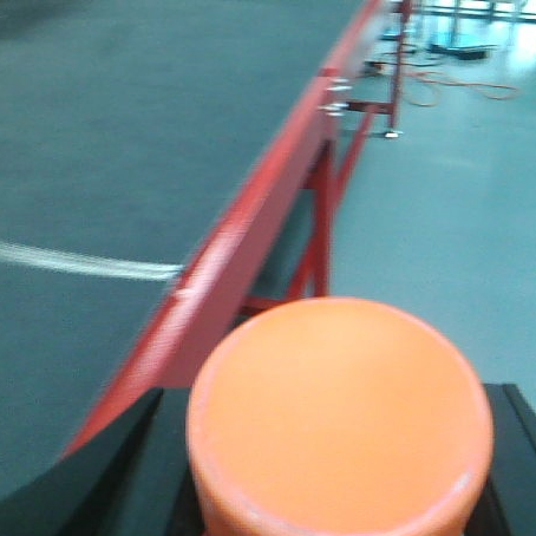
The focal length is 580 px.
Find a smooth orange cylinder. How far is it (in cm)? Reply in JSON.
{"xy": [340, 437], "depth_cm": 8.3}
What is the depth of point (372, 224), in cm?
215.5
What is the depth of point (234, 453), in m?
0.082
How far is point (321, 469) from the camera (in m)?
0.079
